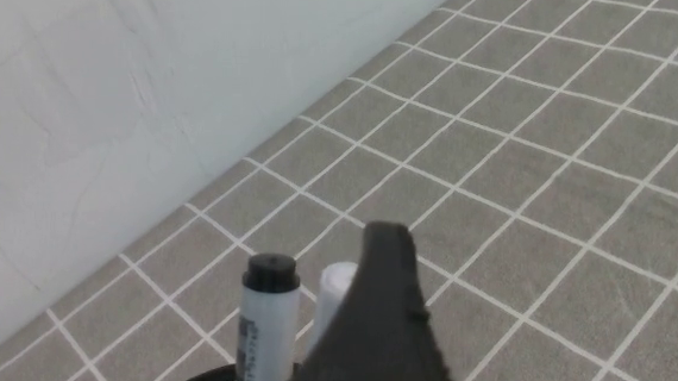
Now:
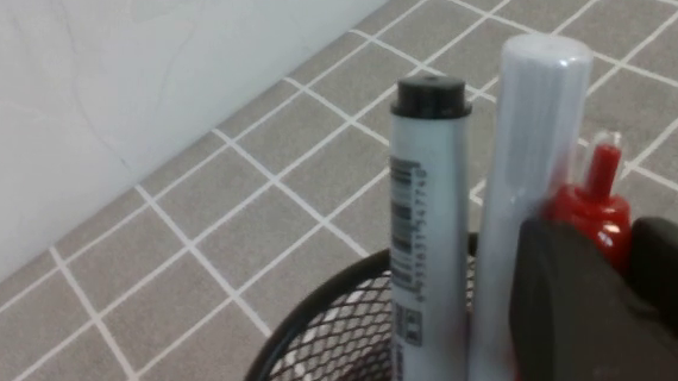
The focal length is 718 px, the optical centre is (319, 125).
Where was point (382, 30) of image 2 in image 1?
[270, 158]
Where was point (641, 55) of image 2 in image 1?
[471, 180]
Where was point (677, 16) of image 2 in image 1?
[502, 144]
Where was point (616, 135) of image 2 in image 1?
[445, 250]
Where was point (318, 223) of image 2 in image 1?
[201, 338]
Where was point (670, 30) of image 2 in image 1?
[495, 157]
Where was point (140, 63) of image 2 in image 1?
[50, 201]
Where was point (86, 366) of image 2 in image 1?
out of view
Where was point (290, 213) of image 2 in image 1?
[178, 330]
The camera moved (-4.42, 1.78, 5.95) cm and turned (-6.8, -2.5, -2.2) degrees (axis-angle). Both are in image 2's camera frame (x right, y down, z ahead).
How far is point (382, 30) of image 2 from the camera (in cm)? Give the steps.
Match in image 1: (270, 158)
Lens distortion: small
With the camera's turn undone = (270, 158) rotated by (6.8, 2.5, 2.2) degrees = (302, 71)
Disparity in x = 302 - 382 = -80 px
Pixels from centre = 302 - 319 = -17 px
Depth = (focal length * move right - pixels from centre * move ahead) / disparity = (718 * (-4.42) - (-17) * 5.95) / (-80) = (-3173.56 - (-101.15)) / (-80) = -3072.41 / (-80) = 38.4 cm
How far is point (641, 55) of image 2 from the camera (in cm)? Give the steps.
Match in image 1: (471, 180)
Lens distortion: small
With the camera's turn undone = (471, 180) rotated by (6.8, 2.5, 2.2) degrees = (503, 101)
Disparity in x = 503 - 641 = -138 px
Pixels from centre = 503 - 319 = 184 px
Depth = (focal length * move right - pixels from centre * move ahead) / disparity = (718 * (-4.42) - 184 * 5.95) / (-138) = (-3173.56 - 1094.8) / (-138) = -4268.36 / (-138) = 30.9 cm
